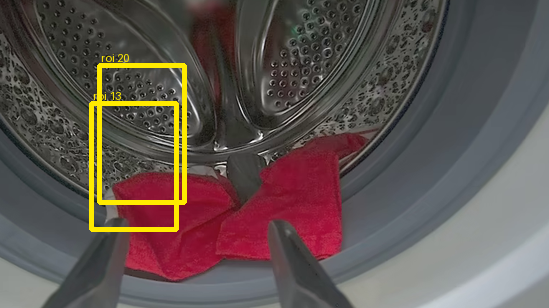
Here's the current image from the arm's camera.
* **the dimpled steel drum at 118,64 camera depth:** 49.6cm
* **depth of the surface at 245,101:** 56.2cm
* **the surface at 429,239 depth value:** 21.8cm
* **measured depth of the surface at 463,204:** 20.4cm
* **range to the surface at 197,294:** 22.2cm
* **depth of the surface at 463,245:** 22.3cm
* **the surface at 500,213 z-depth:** 21.1cm
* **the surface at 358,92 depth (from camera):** 50.4cm
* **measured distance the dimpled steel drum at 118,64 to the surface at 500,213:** 47.8cm
